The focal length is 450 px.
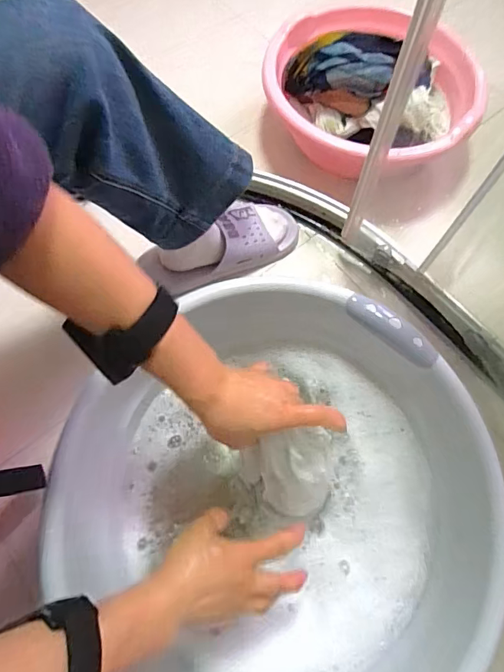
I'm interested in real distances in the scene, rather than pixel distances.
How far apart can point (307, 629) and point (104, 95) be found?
57.5 cm

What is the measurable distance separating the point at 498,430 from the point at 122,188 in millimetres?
626

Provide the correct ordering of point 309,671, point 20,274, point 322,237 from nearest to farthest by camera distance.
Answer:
point 20,274
point 309,671
point 322,237

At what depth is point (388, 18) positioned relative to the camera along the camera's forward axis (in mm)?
762

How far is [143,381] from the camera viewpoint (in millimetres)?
559

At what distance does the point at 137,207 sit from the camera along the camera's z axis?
1.638ft

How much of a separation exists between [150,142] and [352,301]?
287 mm

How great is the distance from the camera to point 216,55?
1.12 meters

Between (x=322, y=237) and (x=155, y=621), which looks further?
(x=322, y=237)

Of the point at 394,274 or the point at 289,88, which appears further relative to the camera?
the point at 289,88

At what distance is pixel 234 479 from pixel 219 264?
1.003 ft

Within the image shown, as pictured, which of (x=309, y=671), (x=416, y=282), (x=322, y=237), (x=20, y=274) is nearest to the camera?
(x=20, y=274)

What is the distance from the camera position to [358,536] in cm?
56.9

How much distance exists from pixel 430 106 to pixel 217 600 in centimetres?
72.9

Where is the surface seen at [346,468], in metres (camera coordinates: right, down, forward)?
(0.115, 0.145, 0.586)

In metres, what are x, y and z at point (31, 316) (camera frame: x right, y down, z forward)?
(-0.355, -0.046, 0.743)

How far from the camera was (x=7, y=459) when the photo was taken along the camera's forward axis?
652 millimetres

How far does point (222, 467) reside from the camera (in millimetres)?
606

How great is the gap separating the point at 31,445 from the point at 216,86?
0.95 meters

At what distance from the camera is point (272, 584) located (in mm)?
468

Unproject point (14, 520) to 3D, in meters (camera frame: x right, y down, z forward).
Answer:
(-0.308, 0.222, 0.655)

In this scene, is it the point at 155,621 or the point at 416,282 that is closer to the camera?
the point at 155,621

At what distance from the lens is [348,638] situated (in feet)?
1.77
